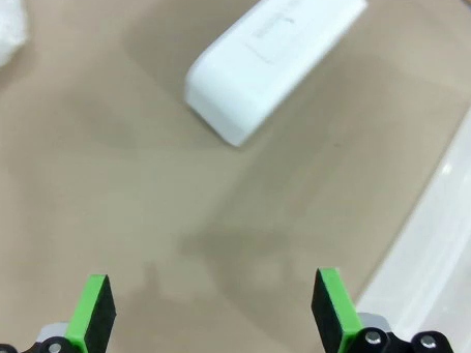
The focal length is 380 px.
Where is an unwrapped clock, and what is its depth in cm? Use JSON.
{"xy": [274, 51], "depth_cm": 21.0}
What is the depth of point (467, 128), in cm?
27.6
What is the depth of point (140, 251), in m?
0.26
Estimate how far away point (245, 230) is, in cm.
26.7
